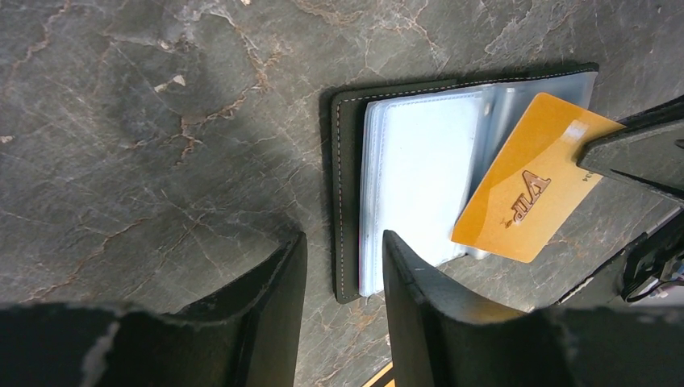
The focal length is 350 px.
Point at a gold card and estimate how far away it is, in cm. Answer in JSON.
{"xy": [535, 185], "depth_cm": 17.3}
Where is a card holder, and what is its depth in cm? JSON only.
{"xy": [350, 101], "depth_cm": 12.9}
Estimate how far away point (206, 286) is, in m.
0.140
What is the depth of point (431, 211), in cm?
17.1
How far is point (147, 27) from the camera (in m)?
0.097
